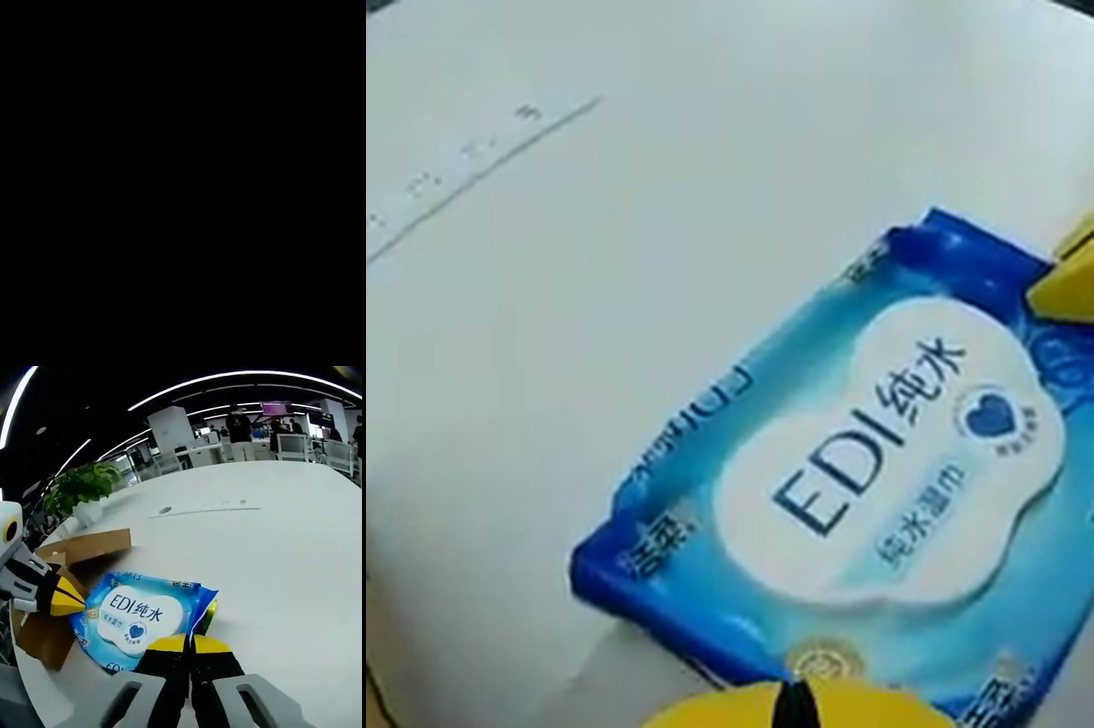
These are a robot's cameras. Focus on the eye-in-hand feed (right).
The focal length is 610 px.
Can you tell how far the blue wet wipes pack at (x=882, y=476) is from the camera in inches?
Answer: 6.2
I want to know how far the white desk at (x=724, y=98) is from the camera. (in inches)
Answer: 13.8
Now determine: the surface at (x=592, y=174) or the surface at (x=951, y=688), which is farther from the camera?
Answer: surface at (x=592, y=174)
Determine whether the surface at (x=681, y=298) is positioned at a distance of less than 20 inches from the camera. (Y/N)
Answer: Y.
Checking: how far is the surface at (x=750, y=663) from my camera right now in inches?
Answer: 5.1
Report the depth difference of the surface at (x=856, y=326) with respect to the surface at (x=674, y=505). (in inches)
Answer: 1.2
